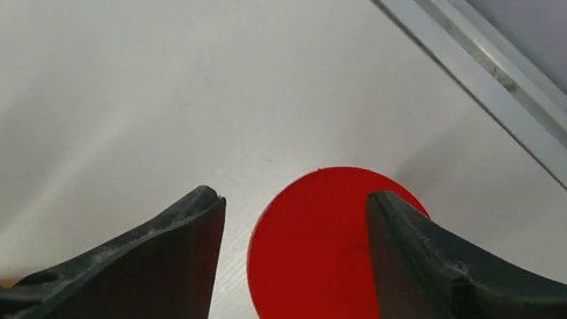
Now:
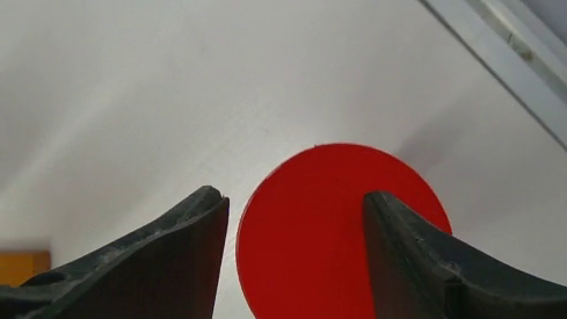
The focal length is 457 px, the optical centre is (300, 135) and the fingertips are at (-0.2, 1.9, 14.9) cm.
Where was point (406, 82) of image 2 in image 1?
[399, 112]
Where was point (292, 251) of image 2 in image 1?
[298, 265]
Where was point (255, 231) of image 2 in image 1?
[263, 249]
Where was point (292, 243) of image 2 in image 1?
[298, 258]
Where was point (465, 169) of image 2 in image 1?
[458, 193]
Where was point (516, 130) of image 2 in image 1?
[504, 156]
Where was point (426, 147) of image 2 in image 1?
[420, 173]
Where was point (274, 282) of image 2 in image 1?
[281, 294]
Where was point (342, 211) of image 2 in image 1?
[343, 227]
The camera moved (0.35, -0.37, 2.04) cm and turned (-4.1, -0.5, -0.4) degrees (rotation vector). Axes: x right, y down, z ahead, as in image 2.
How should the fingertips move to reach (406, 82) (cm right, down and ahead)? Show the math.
Match in image 1: (399, 112)
Lens distortion: small
With the camera's turn undone = (399, 112) rotated by (4.1, 0.5, 0.4) degrees = (404, 80)
Parallax in x = 404 - 406 = -2 px, too small to triangulate
Depth ≈ 33.8 cm
Right of the camera = (x - centre x) · depth / focal length = (406 - 300) · 33.8 / 457 = 7.8 cm
Down from the camera = (y - centre y) · depth / focal length = (82 - 135) · 33.8 / 457 = -3.9 cm
From the fingertips = (right, down, depth) - fingertips = (7.8, -3.9, 33.8) - (-0.2, 1.9, 14.9) = (8.0, -5.8, 18.9) cm
Is that point where the fingertips would close? no
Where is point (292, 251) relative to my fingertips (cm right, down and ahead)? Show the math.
Match in image 1: (298, 265)
Lens distortion: small
With the camera's turn undone = (298, 265) rotated by (4.1, 0.5, 0.4) degrees = (301, 230)
Parallax in y = 230 - 251 = -21 px
Pixels from centre = 230 - 135 = 95 px
Depth = (focal length · move down - pixels from centre · move ahead) / parallax = (457 · (-0.37) - 95 · 2.04) / (-21) = (-169.09 - 193.8) / (-21) = -362.89 / (-21) = 17.3 cm
Right of the camera = (x - centre x) · depth / focal length = (292 - 300) · 17.3 / 457 = -0.3 cm
Down from the camera = (y - centre y) · depth / focal length = (251 - 135) · 17.3 / 457 = 4.4 cm
From the fingertips = (right, down, depth) - fingertips = (-0.3, 4.4, 17.3) - (-0.2, 1.9, 14.9) = (-0.1, 2.5, 2.4) cm
Is that point where the fingertips would close? no
